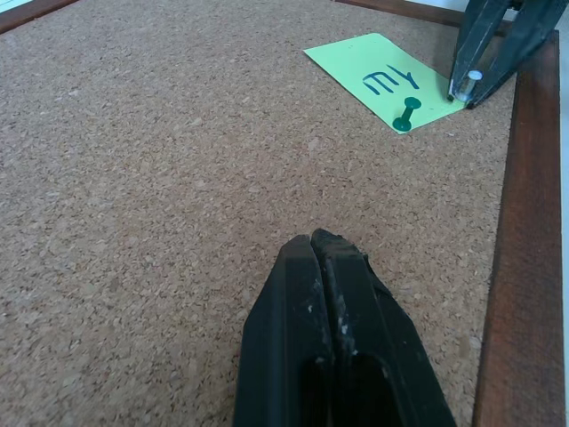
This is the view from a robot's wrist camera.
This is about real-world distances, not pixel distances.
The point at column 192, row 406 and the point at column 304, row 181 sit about 7.7 cm from each other.
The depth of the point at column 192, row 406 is 8.0 cm.
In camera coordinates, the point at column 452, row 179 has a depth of 12.7 cm.
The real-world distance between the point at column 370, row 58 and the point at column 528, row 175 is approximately 9.7 cm.
